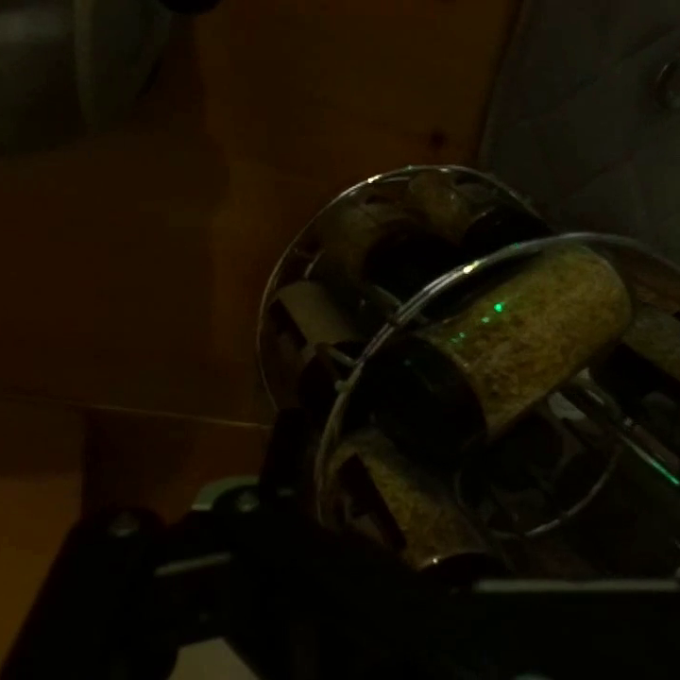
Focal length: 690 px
| true width of the bottle seen at [460, 376] (m) | 0.039 |
| physical length of the bottle seen at [460, 376] (m) | 0.097 |
